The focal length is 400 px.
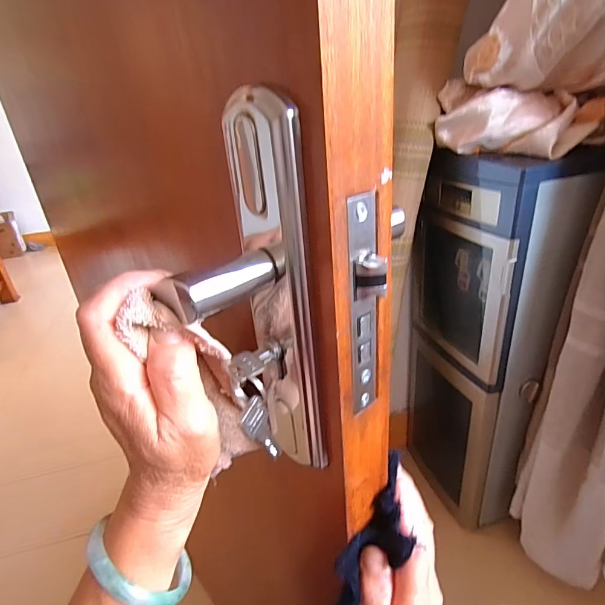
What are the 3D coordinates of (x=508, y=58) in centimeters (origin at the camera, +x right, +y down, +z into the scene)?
(31.5, -37.4, 60.8)

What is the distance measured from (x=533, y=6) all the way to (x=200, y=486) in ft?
2.327

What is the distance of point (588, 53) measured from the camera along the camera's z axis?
61.1cm

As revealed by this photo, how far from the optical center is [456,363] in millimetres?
906

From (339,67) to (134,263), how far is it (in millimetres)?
859

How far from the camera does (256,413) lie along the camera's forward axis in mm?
221

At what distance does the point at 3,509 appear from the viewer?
1.442m

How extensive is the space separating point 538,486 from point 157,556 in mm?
900

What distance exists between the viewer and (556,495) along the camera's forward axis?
0.829m

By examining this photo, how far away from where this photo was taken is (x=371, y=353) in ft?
0.730

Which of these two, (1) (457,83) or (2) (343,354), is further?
(1) (457,83)

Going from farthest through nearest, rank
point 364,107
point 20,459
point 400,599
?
point 20,459, point 400,599, point 364,107

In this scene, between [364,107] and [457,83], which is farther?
[457,83]

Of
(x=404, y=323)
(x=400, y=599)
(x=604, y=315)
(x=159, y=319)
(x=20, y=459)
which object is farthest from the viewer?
(x=20, y=459)

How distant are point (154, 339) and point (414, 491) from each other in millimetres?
232

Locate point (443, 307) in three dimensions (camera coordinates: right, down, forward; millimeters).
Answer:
(352, 13, 993)

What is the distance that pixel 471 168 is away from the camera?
811 mm

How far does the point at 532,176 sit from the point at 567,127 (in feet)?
0.403

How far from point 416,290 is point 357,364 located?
876mm

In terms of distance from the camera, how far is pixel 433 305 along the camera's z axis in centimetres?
101.5

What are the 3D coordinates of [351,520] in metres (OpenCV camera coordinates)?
(0.033, 0.147, 0.268)

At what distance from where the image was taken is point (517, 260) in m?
0.707

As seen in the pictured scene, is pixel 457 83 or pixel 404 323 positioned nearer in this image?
pixel 457 83
